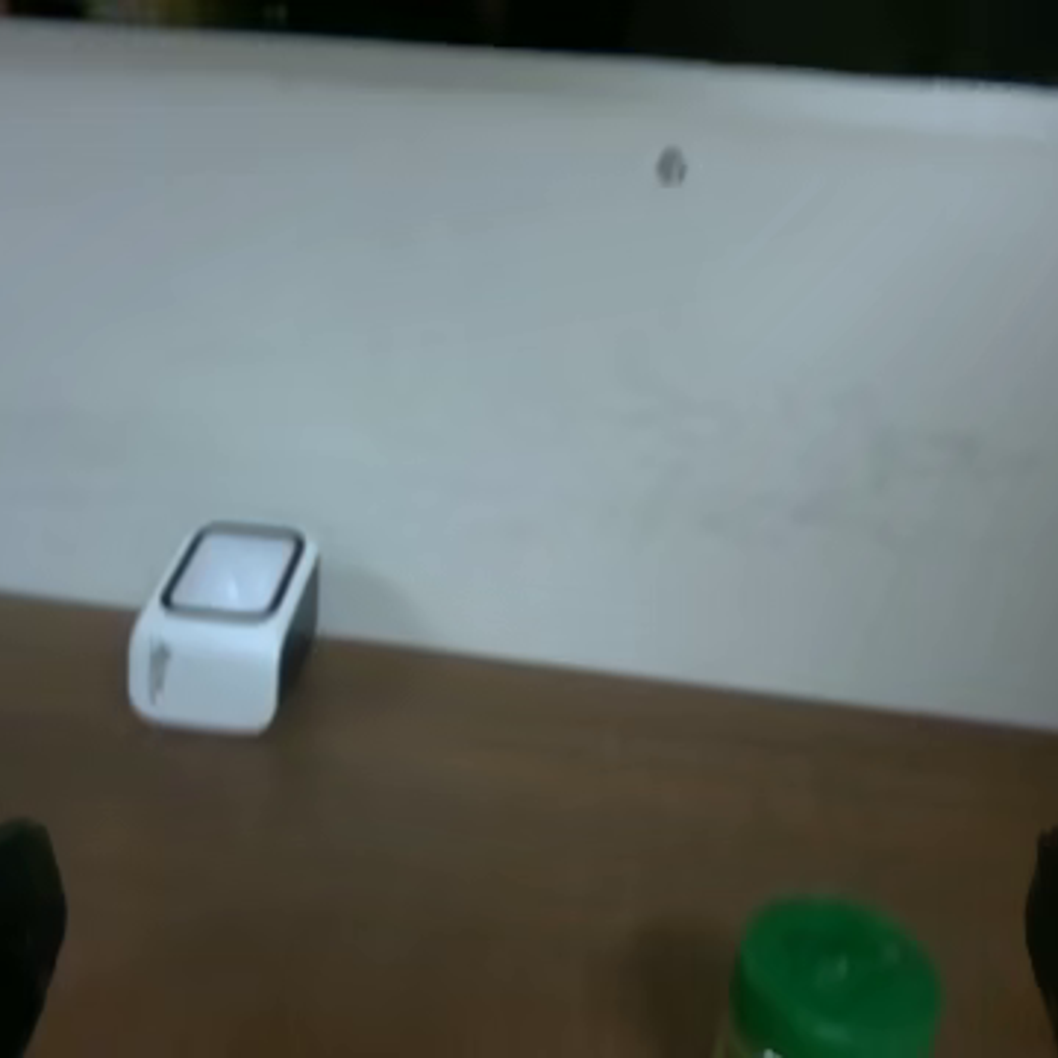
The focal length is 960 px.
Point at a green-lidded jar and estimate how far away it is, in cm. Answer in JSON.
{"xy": [839, 980], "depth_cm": 30.7}
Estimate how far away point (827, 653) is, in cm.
64.9
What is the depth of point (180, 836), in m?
0.475
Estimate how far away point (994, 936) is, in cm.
45.5
